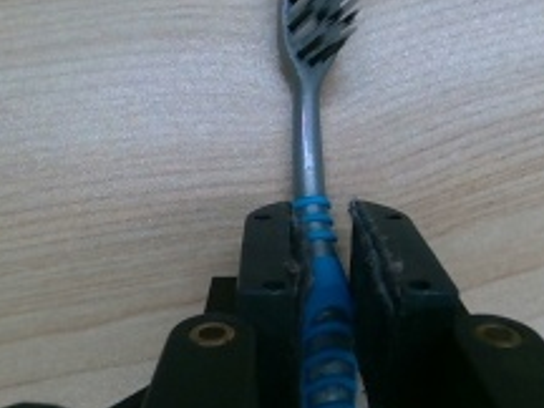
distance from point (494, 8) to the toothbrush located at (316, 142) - 5.0 centimetres
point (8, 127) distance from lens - 11.7 centimetres
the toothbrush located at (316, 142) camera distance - 11.3 centimetres
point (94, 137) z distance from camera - 11.7 centimetres
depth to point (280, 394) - 7.8 centimetres
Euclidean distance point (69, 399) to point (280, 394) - 5.4 centimetres
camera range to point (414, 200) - 11.4 centimetres
